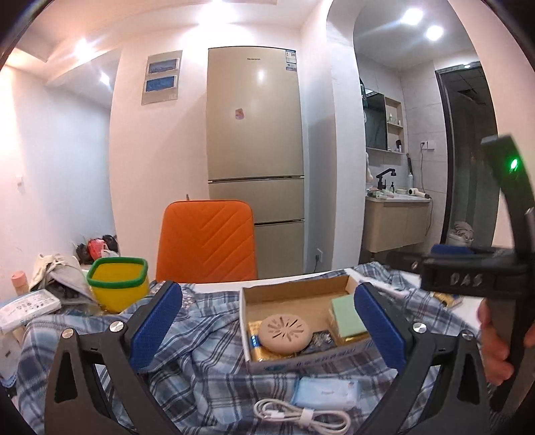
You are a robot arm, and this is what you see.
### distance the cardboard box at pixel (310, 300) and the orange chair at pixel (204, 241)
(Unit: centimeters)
41.2cm

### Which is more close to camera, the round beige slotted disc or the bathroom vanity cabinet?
the round beige slotted disc

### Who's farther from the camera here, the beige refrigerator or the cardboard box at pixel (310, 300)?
the beige refrigerator

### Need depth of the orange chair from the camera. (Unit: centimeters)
66.7cm

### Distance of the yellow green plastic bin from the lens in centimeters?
29.9cm

